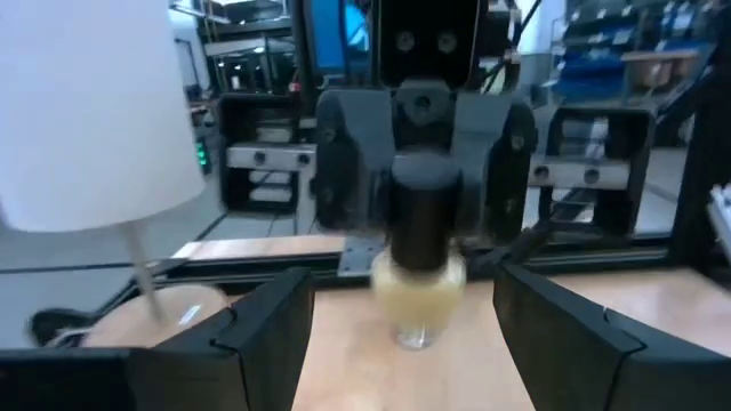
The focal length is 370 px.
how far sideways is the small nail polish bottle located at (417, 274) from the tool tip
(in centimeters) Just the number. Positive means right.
0.3
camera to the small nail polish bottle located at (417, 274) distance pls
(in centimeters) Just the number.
10.1
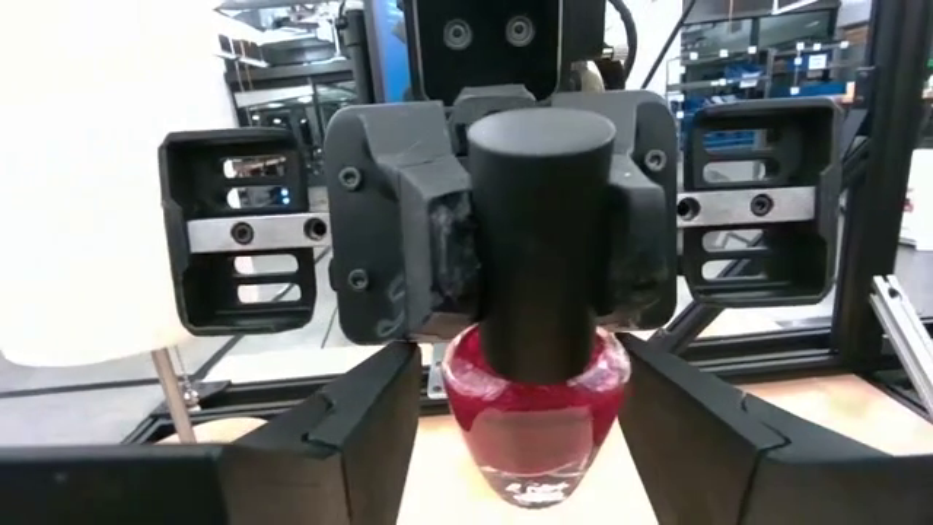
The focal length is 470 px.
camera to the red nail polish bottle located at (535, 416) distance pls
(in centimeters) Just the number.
6.2
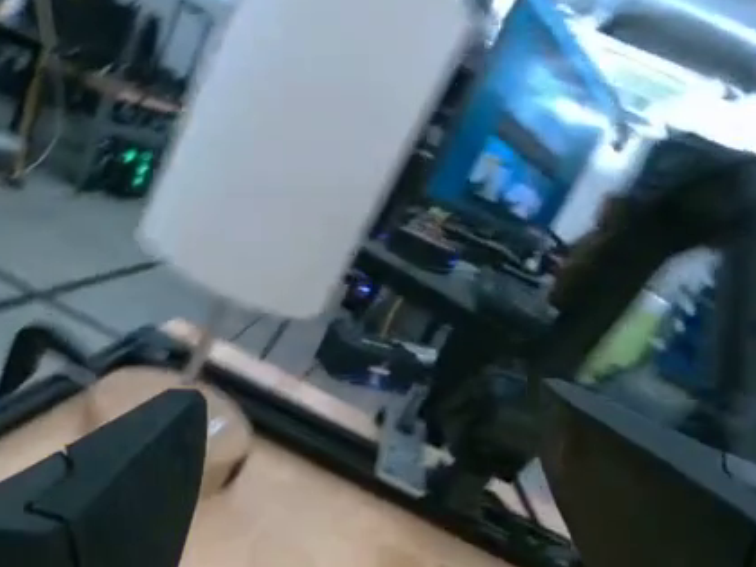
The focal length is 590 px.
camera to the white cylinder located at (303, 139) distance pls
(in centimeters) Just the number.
37.5
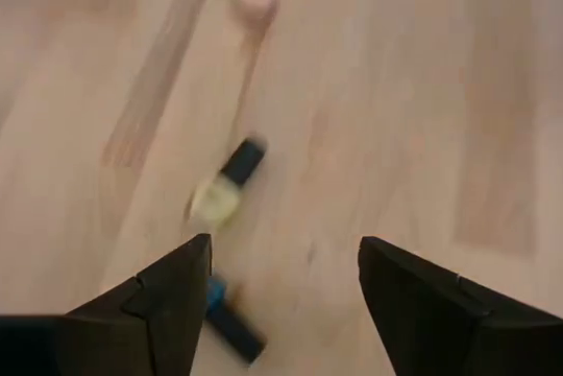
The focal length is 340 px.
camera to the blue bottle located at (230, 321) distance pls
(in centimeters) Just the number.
16.8
